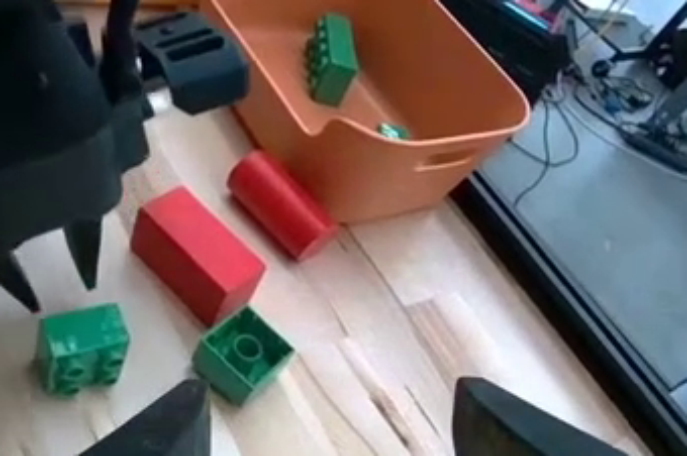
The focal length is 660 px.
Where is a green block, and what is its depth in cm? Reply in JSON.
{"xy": [83, 337], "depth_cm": 26.0}
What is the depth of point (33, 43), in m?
0.174
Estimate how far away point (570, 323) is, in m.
0.397
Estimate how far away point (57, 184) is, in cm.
17.4
